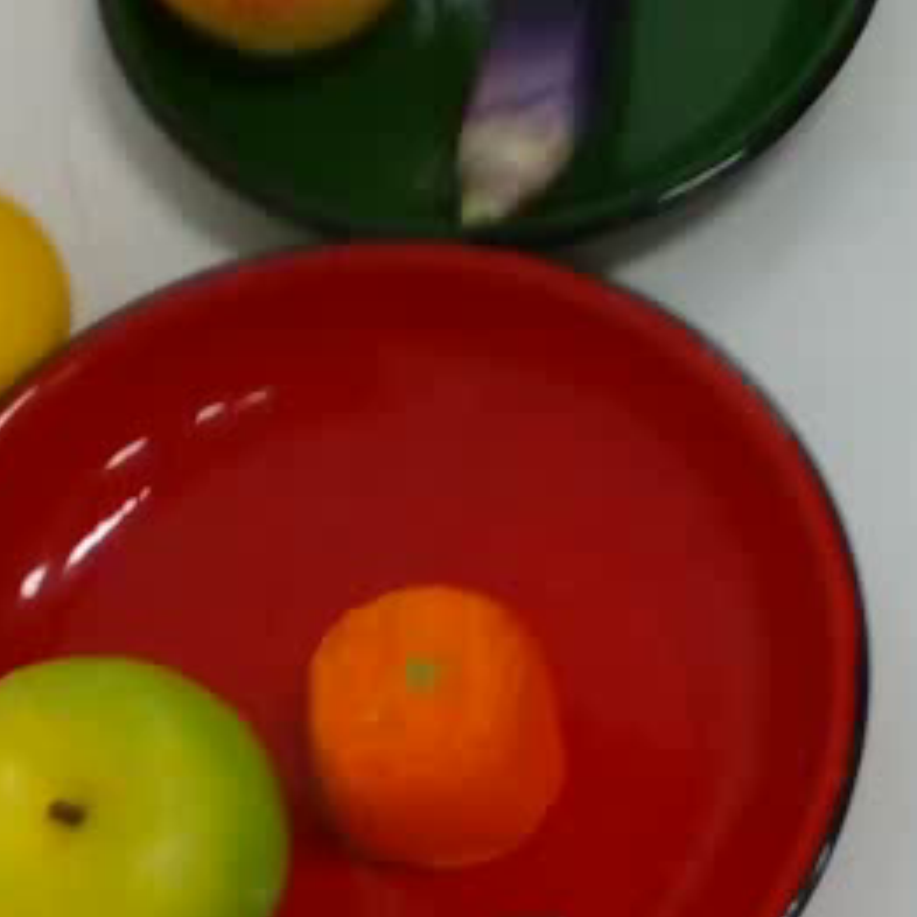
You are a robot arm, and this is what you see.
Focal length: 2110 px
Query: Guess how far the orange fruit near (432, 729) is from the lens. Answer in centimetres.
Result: 47.6 cm
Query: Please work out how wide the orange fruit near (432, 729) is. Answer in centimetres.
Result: 5.8 cm
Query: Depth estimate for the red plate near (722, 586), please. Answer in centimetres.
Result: 52.3 cm
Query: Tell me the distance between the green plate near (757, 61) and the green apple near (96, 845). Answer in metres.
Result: 0.290 m
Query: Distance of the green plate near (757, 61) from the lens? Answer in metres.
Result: 0.593 m
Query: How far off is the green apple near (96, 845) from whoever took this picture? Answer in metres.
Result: 0.458 m
